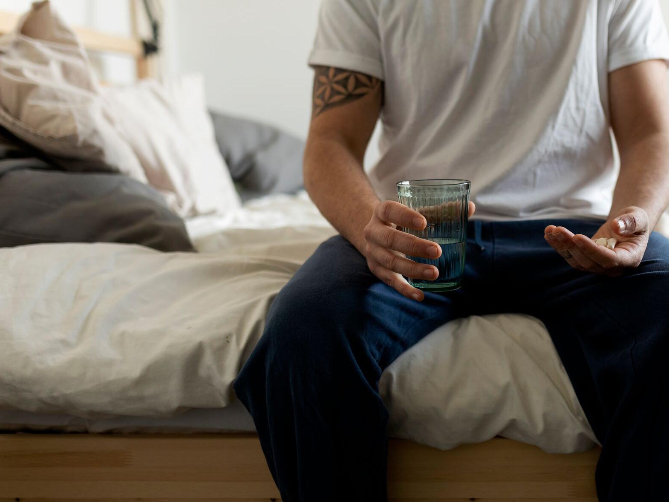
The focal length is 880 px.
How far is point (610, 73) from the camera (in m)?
1.293
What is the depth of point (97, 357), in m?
1.052
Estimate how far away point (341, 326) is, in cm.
95.7
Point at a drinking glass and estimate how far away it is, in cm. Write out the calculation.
Pixel: (439, 226)
Edge pixels: (434, 179), (447, 290)
Size in the image = sqrt((447 - 434)^2 + (290 - 179)^2) = 112 px
Physical size ≈ 12.0 cm
Depth = focal length * physical size / size in the image = 880 * 12.0 / 112 = 94.3 cm
